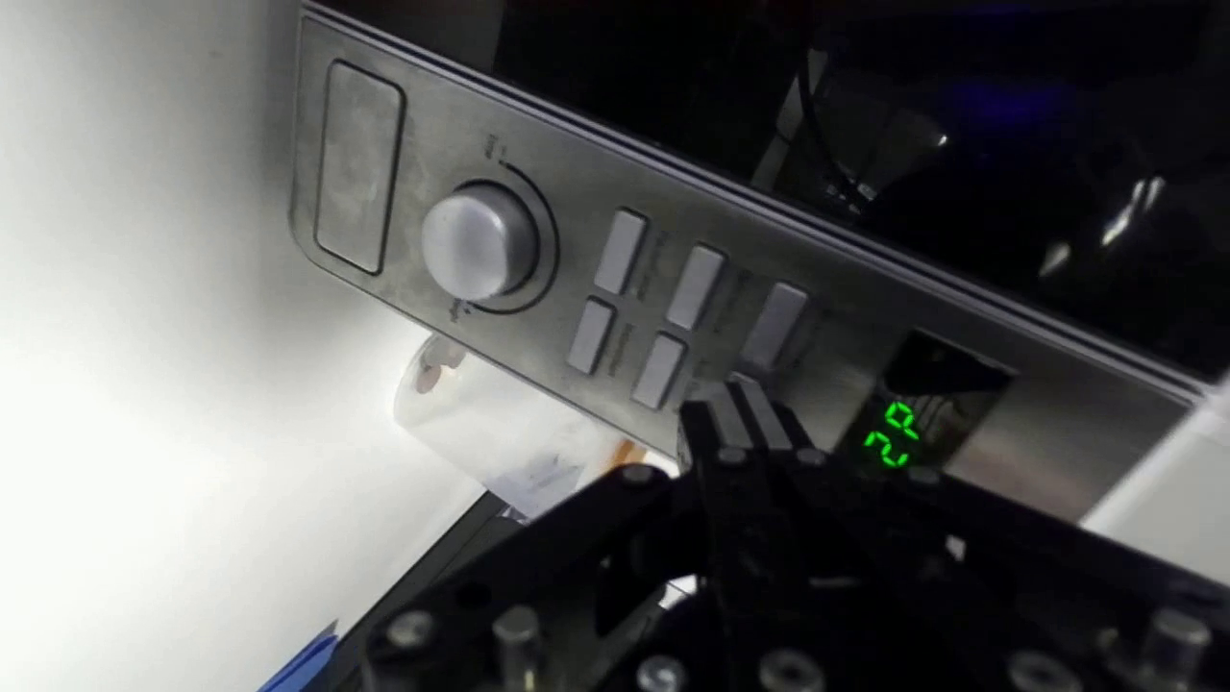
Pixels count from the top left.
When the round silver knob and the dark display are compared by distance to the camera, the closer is the dark display.
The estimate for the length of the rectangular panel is 0.06 m.
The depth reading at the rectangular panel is 0.22 m.
